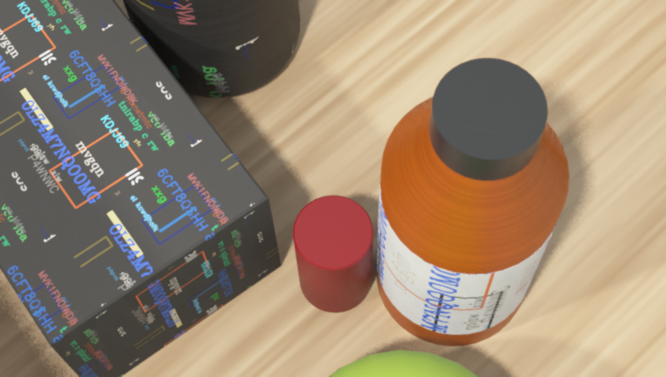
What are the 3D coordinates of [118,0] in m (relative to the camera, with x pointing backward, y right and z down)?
(-0.454, -0.089, -0.078)

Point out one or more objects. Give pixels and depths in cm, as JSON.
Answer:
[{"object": "cylinder", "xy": [334, 253], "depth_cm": 35.7}]

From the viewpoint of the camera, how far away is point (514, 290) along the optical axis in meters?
0.351

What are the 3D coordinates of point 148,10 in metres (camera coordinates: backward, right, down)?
(-0.380, -0.064, -0.062)

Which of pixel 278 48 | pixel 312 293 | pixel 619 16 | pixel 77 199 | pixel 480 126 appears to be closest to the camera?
pixel 480 126

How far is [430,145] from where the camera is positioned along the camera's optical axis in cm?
30.0

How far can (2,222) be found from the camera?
0.345 m

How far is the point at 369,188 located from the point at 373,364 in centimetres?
10.2

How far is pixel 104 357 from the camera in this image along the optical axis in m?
0.364

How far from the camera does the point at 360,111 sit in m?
0.431

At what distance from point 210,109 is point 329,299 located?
97mm

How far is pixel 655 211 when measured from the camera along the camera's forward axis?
0.411 meters

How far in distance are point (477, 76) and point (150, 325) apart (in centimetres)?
14.7

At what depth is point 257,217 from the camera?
0.353 meters

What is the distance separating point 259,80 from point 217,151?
0.079 meters

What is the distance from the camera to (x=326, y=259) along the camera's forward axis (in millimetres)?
356

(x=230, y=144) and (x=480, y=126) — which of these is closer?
(x=480, y=126)

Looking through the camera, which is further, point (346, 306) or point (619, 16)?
point (619, 16)
